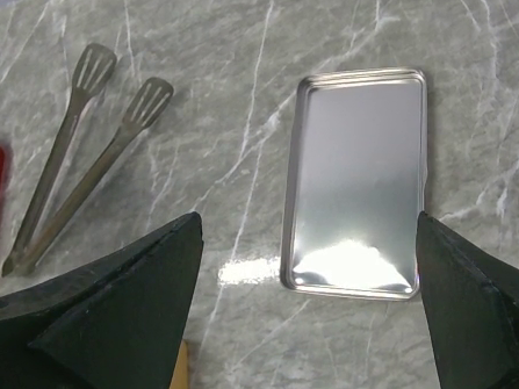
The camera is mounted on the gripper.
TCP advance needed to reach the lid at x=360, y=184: 16.0 cm
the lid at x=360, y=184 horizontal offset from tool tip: right by 3.7 cm
